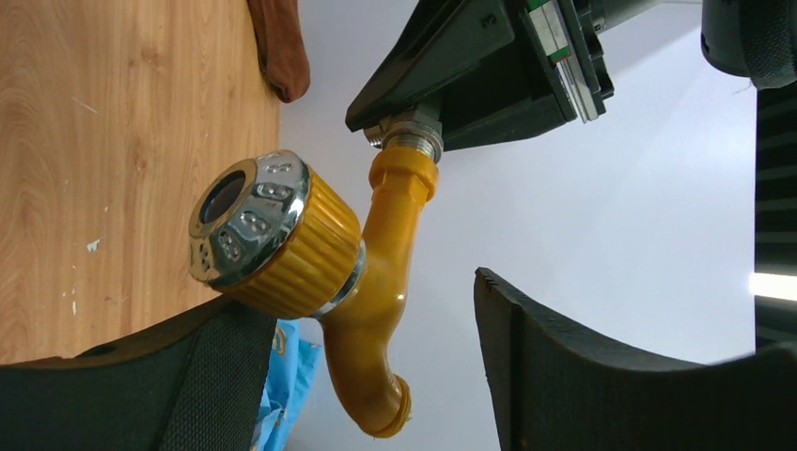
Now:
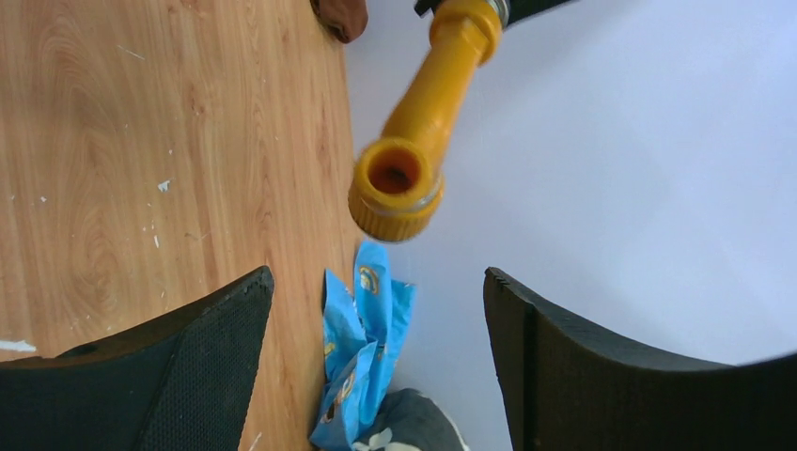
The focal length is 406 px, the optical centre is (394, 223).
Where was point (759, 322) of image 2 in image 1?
hidden
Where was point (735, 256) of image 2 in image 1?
hidden
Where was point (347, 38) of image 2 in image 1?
[287, 99]
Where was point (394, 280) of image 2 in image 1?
[301, 340]
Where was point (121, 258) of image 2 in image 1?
[33, 330]
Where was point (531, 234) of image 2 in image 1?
[438, 305]
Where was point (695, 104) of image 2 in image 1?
[577, 209]
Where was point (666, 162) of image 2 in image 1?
[553, 253]
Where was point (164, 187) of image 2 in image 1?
[92, 247]
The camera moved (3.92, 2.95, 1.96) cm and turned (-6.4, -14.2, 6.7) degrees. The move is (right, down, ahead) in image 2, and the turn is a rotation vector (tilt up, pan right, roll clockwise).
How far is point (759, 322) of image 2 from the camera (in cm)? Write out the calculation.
Match in image 1: hidden, so can't triangulate
Estimated depth ≈ 64.5 cm
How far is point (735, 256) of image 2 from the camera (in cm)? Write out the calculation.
Match in image 1: hidden, so can't triangulate
Estimated depth ≈ 64.5 cm
